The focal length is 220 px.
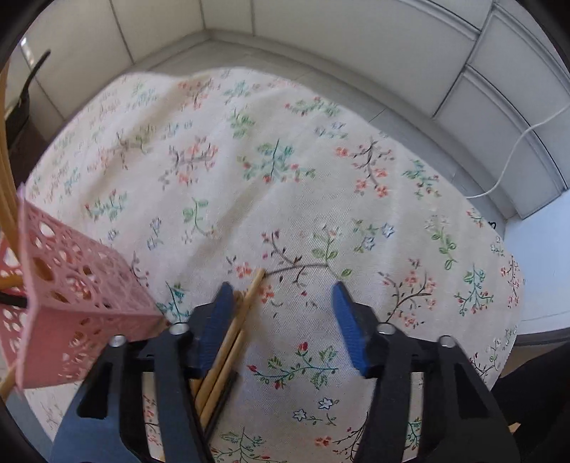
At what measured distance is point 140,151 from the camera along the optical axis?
0.166 meters

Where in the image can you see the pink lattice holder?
[75,285]

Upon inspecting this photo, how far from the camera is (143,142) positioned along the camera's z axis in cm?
16.9

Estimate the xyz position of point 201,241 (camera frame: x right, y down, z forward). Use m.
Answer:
(-0.056, 0.006, 0.139)

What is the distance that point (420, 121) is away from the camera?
0.508m

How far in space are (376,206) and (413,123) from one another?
607mm

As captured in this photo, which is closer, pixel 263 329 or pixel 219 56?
pixel 263 329

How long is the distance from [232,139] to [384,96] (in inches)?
24.42

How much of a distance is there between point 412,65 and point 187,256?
0.641m

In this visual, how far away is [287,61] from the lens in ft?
2.169

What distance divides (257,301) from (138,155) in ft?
0.564

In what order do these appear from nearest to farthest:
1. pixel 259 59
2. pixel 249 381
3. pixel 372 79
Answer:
pixel 249 381, pixel 372 79, pixel 259 59

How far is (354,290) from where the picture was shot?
0.131 m

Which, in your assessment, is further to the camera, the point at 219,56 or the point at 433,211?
the point at 219,56

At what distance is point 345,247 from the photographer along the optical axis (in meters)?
0.140

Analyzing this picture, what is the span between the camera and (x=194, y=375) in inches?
2.39

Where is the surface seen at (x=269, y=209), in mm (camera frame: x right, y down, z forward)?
(-10, -16, 148)

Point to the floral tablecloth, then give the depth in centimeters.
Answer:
[285,178], 15.7 centimeters

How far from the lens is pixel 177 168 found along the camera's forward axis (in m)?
0.160
